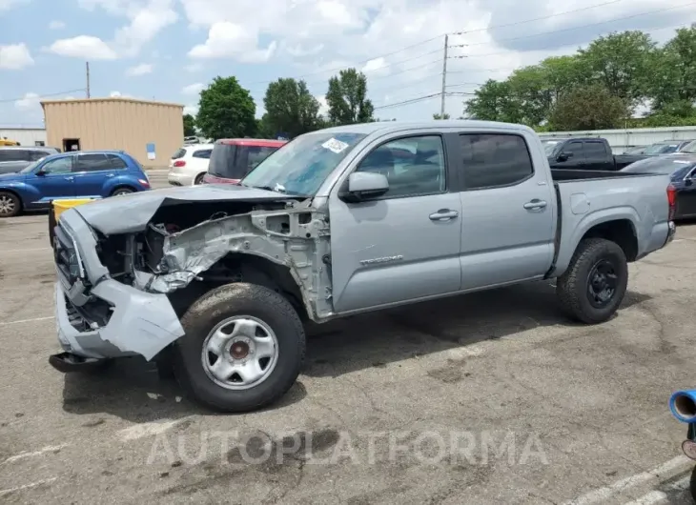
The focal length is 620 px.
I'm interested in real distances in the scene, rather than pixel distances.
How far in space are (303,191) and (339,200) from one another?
1.14 ft

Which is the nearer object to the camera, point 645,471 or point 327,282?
point 645,471

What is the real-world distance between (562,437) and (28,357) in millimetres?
4250

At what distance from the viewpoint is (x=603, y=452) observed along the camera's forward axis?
3.60 m

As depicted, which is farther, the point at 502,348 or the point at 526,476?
the point at 502,348

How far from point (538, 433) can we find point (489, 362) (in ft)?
4.06

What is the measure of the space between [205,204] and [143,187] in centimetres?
1263

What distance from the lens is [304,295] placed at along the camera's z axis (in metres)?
4.40

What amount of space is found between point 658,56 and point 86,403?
239ft

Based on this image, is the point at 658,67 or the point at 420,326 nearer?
the point at 420,326

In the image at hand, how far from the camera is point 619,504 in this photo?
3086 millimetres

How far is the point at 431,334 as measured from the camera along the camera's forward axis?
18.9ft

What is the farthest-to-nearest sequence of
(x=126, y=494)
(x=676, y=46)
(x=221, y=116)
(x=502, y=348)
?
1. (x=221, y=116)
2. (x=676, y=46)
3. (x=502, y=348)
4. (x=126, y=494)

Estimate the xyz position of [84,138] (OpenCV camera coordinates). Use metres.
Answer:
(-17.24, -7.45, 40.34)

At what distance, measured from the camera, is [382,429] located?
3879 millimetres

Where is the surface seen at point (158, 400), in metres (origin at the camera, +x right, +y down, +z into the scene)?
(-1.32, 1.03, 4.30)

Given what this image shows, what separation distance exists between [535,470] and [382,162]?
7.99 ft

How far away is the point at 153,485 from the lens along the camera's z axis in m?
3.24

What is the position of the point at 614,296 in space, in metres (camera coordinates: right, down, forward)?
(2.64, 0.44, 6.11)

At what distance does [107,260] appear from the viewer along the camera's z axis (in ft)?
13.8

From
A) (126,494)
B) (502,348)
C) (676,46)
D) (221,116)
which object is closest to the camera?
(126,494)

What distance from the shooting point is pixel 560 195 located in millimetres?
5582

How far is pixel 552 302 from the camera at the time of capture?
22.5 feet
